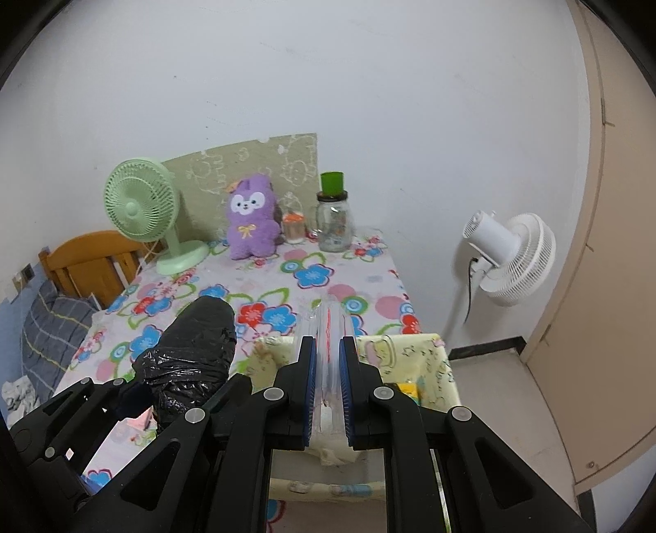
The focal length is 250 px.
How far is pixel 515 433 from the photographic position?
721 millimetres

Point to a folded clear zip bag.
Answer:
(328, 328)

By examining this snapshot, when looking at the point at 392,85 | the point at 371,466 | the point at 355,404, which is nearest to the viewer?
the point at 355,404

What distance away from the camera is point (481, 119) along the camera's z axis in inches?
20.14

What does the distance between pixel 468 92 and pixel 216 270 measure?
83.7 cm

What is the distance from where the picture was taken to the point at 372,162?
611mm

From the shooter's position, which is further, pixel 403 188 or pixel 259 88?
pixel 403 188

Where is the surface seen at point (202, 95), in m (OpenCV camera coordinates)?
(-0.331, -0.499, 0.483)

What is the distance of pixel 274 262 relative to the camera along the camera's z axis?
583 mm

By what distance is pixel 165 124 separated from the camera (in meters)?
0.512

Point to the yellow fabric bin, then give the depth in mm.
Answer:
(434,361), 230 mm

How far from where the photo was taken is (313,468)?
207 mm

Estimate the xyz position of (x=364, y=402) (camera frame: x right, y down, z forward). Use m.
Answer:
(0.013, 0.040, 0.076)

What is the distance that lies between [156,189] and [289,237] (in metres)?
0.357

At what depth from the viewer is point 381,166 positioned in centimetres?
61.7

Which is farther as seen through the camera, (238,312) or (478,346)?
(478,346)

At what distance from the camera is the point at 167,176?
1.435ft

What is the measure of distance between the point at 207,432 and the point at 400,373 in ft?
0.802

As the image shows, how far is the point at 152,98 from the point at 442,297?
3.867ft
